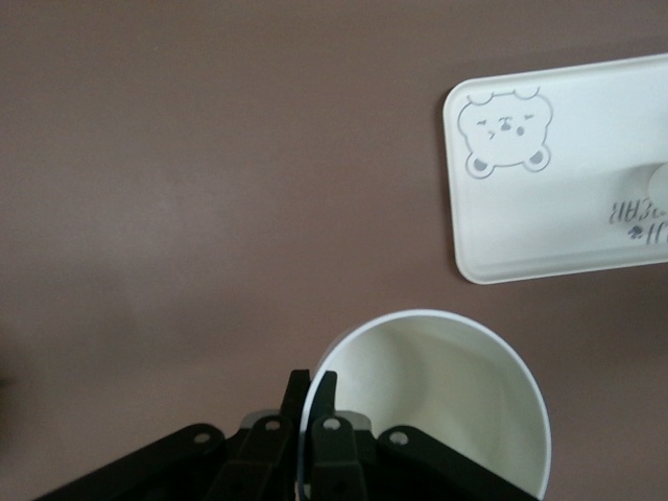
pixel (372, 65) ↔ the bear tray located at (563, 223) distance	27.6 centimetres
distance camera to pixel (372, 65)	43.4 centimetres
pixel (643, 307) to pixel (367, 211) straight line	34.1 centimetres
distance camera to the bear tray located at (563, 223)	45.2 centimetres
